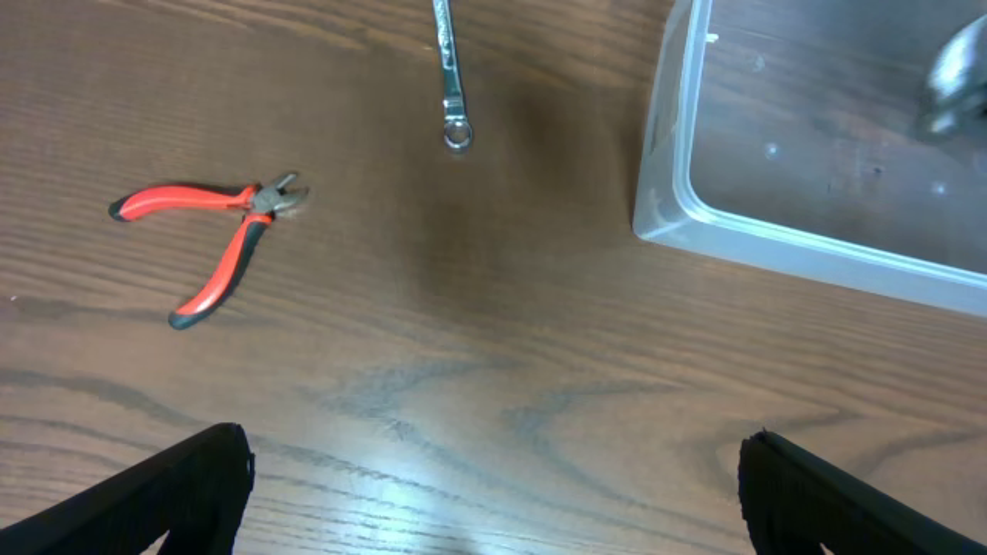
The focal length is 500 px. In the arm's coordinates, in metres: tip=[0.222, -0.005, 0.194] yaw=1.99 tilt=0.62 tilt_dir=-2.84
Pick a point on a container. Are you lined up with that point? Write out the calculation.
Container: pixel (796, 185)
Going straight down, the gripper lands at: (466, 389)
Gap right in the picture ≈ 0.215 m
Gap up in the picture ≈ 0.131 m
Picture right, in the arm's axes = (cos(yaw), sin(yaw)) = (cos(1.99), sin(1.99)) = (-0.407, 0.913)
Picture up, in the arm's axes = (-sin(yaw), cos(yaw)) = (-0.913, -0.407)
Move = gap right × picture right + gap up × picture up = 0.215 × (-0.407, 0.913) + 0.131 × (-0.913, -0.407) = (-0.207, 0.143) m
Target = tip + move = (0.222, -0.005) + (-0.207, 0.143) = (0.015, 0.138) m
Length of the move = √((-0.207)² + 0.143²) = 0.252 m
Lined up (within 0.02 m)? 0.252 ≥ 0.02, so no
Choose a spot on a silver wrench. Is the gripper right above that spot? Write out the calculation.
Silver wrench: pixel (454, 100)
Going straight down, the gripper lands at: (466, 389)
Gap right in the picture ≈ -0.011 m
Gap up in the picture ≈ 0.177 m
Picture right, in the arm's axes = (cos(yaw), sin(yaw)) = (cos(1.99), sin(1.99)) = (-0.407, 0.913)
Picture up, in the arm's axes = (-sin(yaw), cos(yaw)) = (-0.913, -0.407)
Move = gap right × picture right + gap up × picture up = -0.011 × (-0.407, 0.913) + 0.177 × (-0.913, -0.407) = (-0.157, -0.082) m
Target = tip + move = (0.222, -0.005) + (-0.157, -0.082) = (0.065, -0.087) m
Length of the move = √((-0.157)² + (-0.082)²) = 0.177 m
Lined up (within 0.02 m)? 0.177 ≥ 0.02, so no
